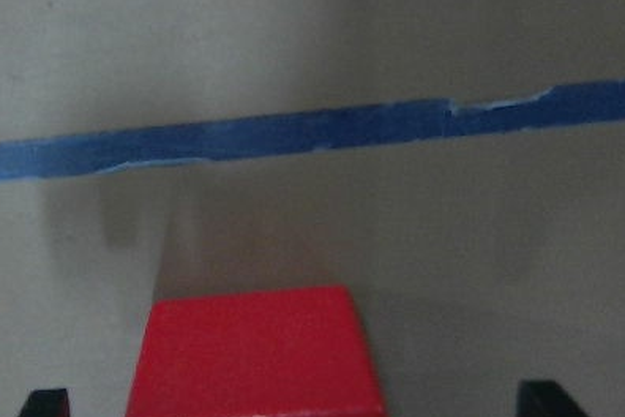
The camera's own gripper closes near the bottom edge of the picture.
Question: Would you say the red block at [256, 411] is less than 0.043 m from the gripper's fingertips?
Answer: Yes

